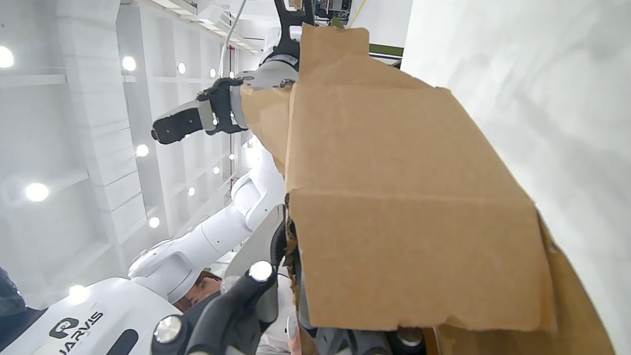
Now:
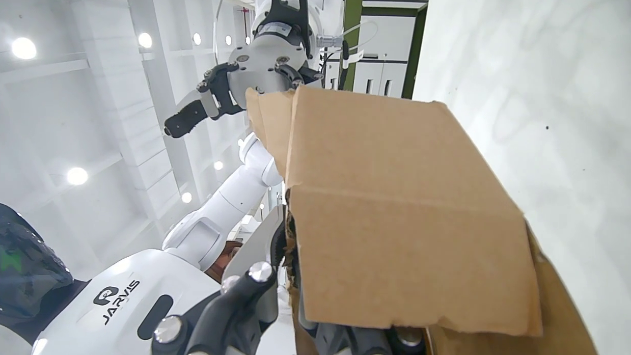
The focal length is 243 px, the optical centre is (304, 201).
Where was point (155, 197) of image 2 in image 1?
[119, 221]
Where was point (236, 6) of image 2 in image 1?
[223, 43]
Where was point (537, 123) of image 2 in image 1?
hidden
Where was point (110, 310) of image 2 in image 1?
[67, 345]
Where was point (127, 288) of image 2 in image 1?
[88, 320]
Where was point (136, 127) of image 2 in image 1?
[108, 147]
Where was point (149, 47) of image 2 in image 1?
[132, 70]
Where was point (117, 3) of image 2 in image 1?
[104, 25]
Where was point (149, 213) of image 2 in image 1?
[111, 236]
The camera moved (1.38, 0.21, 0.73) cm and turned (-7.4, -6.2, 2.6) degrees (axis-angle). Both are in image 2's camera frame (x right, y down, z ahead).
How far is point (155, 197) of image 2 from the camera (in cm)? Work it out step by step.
Same point in image 1: (119, 221)
Lens distortion: too large to triangulate
Estimated depth ≈ 435.0 cm
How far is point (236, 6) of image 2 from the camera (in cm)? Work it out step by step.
Same point in image 1: (223, 43)
Lens distortion: too large to triangulate
Estimated depth ≈ 548.6 cm
